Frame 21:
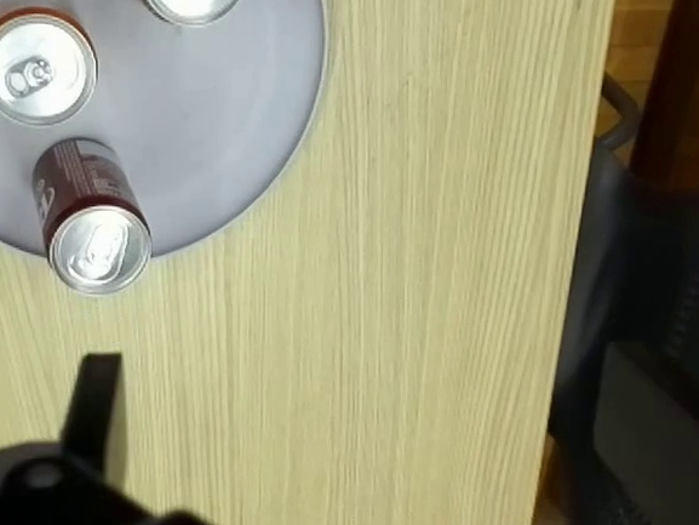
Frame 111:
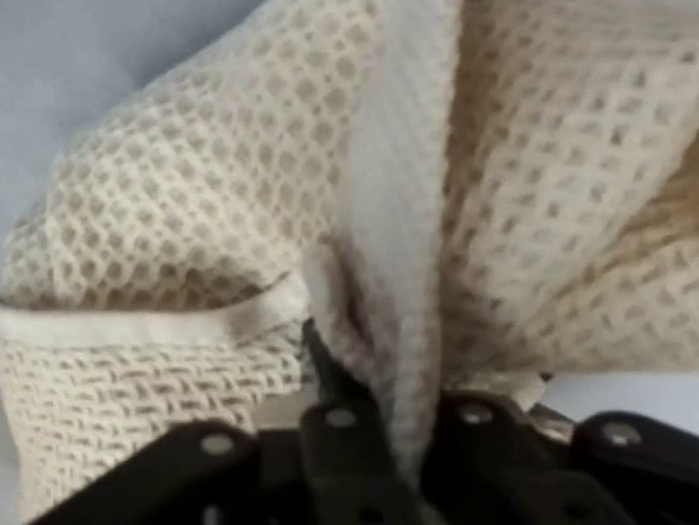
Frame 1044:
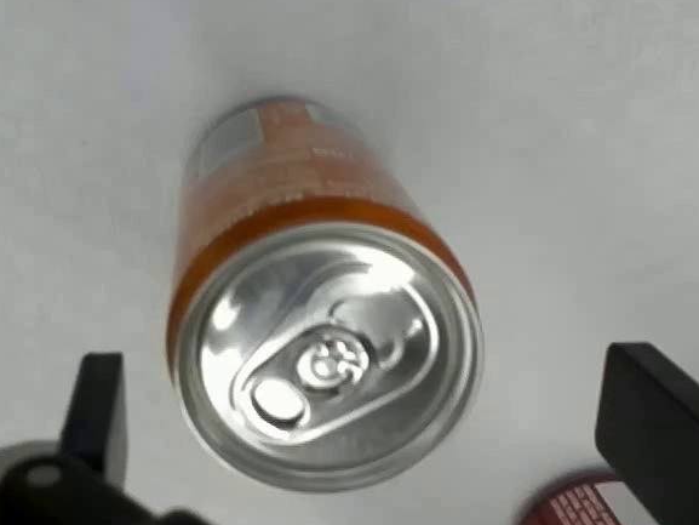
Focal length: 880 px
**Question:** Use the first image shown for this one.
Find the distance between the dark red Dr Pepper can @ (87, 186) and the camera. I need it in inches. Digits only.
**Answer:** 18.1

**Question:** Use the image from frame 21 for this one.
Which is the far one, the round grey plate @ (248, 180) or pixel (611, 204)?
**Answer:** pixel (611, 204)

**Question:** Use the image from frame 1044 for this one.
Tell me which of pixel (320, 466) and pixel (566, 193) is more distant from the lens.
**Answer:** pixel (566, 193)

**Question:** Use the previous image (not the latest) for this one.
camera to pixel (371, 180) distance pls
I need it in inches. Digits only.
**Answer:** 5.7

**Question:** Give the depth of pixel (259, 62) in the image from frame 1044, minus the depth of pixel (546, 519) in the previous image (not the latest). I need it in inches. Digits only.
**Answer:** 5.4

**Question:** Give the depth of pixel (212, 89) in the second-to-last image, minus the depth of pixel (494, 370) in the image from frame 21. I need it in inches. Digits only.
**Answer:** -23.2

